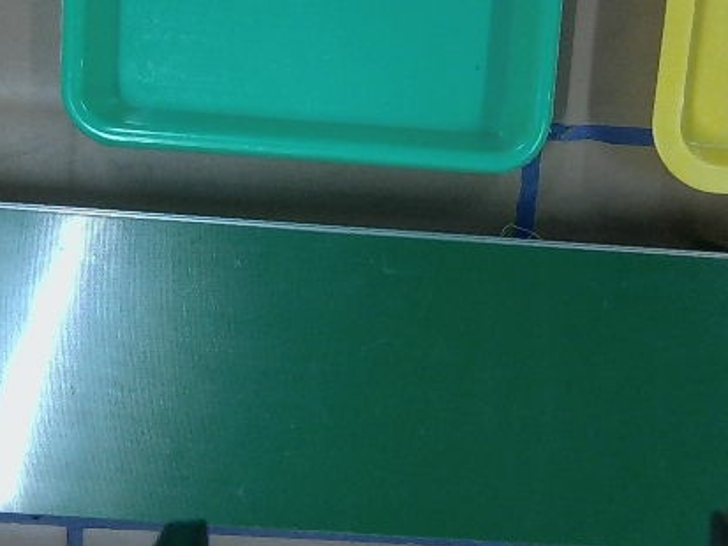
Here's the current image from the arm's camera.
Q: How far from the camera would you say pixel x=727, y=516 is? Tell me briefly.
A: Somewhere near 0.141 m.
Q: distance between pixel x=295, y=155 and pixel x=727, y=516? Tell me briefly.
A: ~0.315 m
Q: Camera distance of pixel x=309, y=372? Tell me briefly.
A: 0.397 m or so.
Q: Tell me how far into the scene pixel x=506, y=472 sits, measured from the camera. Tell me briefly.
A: 0.403 m, roughly.
